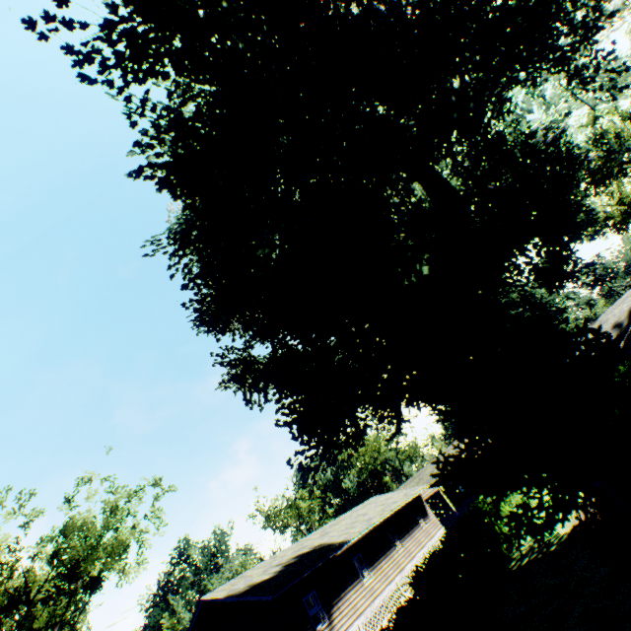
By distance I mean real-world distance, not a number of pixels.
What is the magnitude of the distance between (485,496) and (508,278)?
1379 centimetres

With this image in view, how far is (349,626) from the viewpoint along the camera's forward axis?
18.1 meters

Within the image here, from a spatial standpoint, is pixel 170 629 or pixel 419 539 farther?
pixel 170 629

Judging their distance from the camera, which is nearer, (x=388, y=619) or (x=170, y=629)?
(x=388, y=619)

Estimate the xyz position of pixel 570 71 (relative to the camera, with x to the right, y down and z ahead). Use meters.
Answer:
(10.29, -9.85, 12.73)

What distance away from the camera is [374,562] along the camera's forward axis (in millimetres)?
22359

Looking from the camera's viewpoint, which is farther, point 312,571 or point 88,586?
point 88,586

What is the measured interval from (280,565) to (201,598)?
4908mm

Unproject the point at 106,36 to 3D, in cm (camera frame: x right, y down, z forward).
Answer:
(-582, -778, 881)

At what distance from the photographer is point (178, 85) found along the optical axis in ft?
34.7

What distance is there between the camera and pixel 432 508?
38.7 metres

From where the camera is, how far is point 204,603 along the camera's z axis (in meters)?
19.6

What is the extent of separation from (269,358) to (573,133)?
78.0 feet

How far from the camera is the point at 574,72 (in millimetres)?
12664

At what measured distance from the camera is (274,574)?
1902cm

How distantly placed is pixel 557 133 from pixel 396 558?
2968cm

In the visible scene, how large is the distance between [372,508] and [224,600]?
1527 centimetres

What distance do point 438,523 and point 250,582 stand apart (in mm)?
19445

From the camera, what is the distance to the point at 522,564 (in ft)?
42.3

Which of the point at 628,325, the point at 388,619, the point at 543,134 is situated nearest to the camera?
the point at 388,619

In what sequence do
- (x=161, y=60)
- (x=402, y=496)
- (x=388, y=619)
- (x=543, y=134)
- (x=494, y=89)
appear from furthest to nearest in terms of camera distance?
(x=402, y=496), (x=543, y=134), (x=494, y=89), (x=161, y=60), (x=388, y=619)

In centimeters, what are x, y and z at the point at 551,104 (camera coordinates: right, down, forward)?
(1316, -1178, 1758)

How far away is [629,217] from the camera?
126ft
